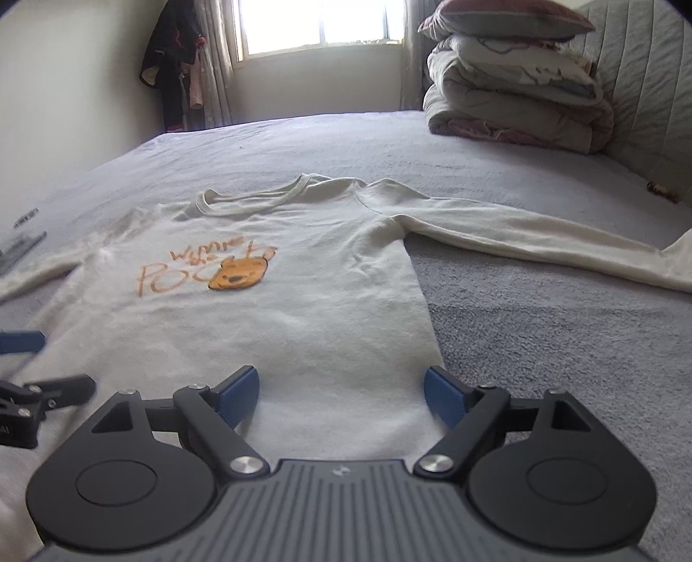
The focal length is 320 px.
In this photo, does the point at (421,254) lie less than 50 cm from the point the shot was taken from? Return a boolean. true
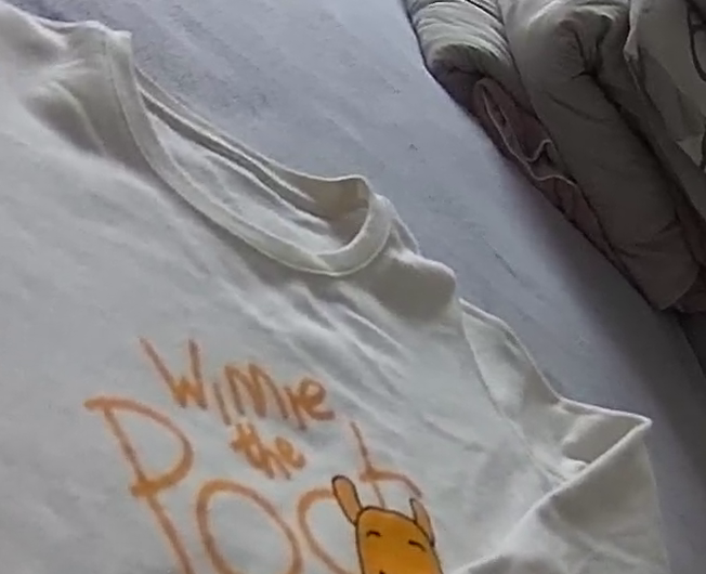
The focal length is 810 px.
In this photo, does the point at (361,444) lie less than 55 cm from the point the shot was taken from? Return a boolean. true
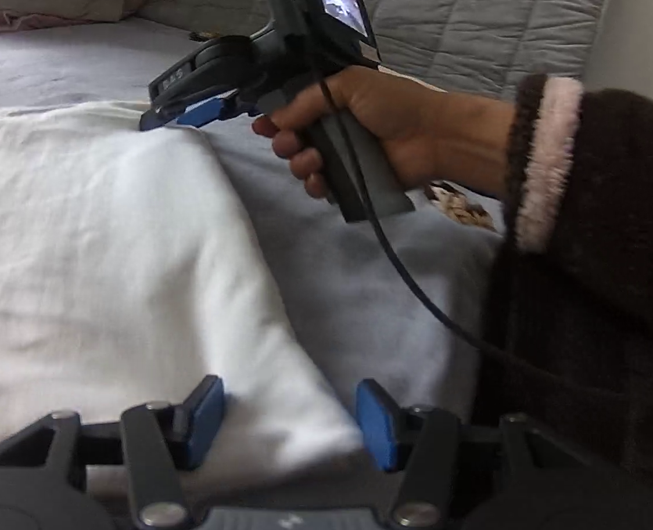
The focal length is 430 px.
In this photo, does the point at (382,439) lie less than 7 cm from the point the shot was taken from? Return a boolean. false
